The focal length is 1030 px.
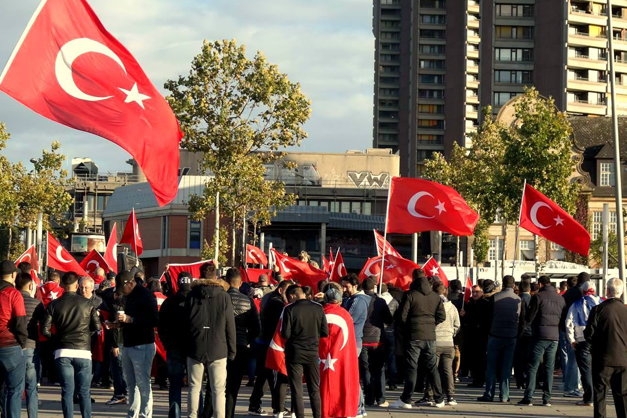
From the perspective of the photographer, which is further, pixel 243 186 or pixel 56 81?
pixel 243 186

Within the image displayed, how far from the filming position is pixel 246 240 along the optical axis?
197ft

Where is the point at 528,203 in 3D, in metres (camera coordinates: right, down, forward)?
(4.74, -0.12, 22.68)

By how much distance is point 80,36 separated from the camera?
1076 centimetres

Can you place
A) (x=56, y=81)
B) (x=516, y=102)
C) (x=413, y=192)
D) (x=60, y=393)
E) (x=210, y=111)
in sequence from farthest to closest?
(x=516, y=102) → (x=210, y=111) → (x=413, y=192) → (x=60, y=393) → (x=56, y=81)

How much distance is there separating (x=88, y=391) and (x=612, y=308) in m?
6.19

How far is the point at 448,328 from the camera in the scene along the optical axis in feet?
50.4

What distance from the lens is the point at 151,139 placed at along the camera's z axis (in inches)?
436

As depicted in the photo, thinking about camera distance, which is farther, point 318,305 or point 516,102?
point 516,102

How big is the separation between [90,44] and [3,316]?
9.90 ft

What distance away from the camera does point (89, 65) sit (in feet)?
35.3

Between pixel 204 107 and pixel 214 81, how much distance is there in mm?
1230

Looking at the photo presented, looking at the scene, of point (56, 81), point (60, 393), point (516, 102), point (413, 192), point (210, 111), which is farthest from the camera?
point (516, 102)

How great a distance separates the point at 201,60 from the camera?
4461 centimetres

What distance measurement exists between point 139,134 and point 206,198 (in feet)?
119

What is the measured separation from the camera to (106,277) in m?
20.0

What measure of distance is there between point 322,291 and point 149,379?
4.37 metres

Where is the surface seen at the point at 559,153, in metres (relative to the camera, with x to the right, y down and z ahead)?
(11.16, -2.54, 46.76)

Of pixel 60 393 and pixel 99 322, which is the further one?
pixel 60 393

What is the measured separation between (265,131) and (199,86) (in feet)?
11.3

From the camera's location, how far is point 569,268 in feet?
150

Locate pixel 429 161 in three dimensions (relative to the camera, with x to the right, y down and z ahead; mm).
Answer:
(6789, -2753, 60180)

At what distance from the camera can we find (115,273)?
22.5m
